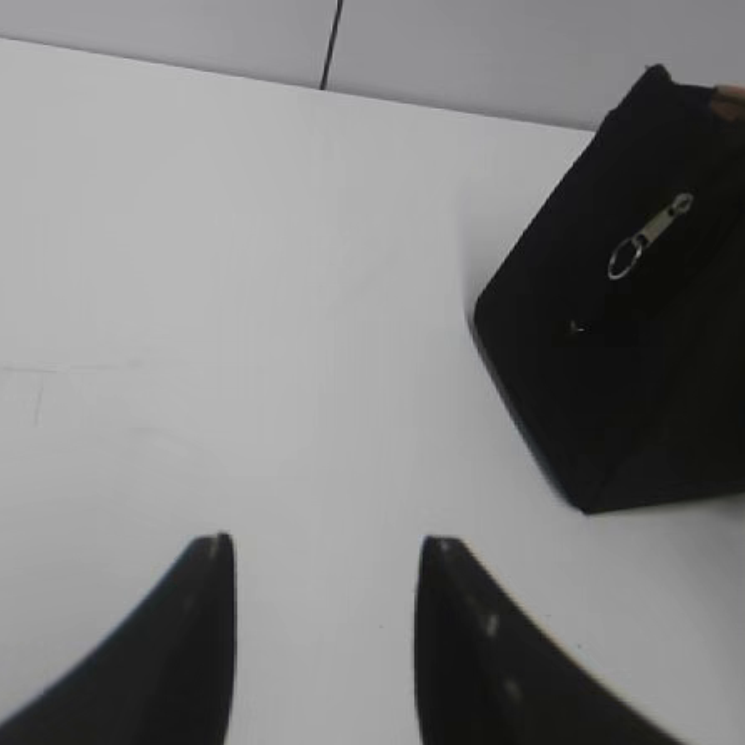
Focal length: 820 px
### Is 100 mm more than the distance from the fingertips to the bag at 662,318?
No.

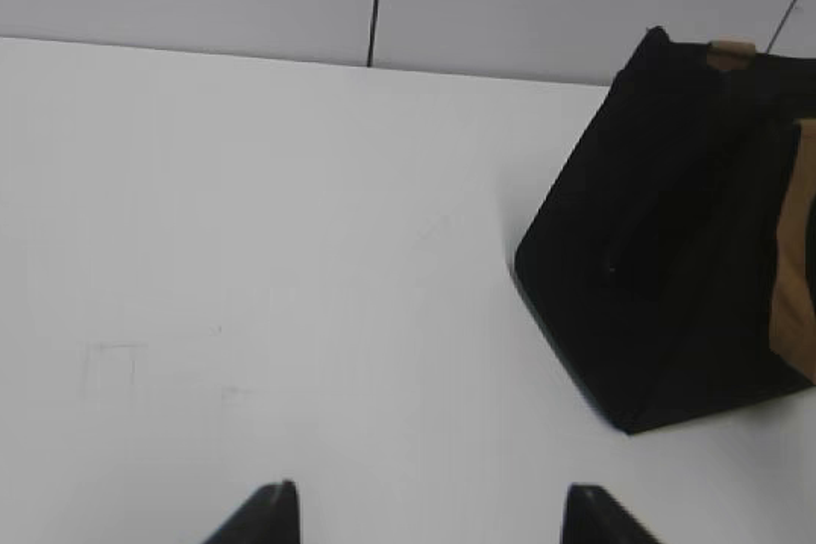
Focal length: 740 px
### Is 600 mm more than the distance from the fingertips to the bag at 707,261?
Yes.

